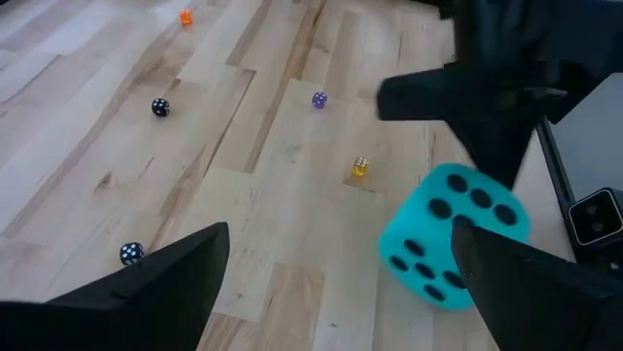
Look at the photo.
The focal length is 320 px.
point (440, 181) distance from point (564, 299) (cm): 16.6
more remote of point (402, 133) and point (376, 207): point (402, 133)
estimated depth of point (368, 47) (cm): 45.9
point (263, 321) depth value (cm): 23.5
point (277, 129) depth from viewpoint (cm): 34.8
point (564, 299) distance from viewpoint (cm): 6.5
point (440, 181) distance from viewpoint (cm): 22.5
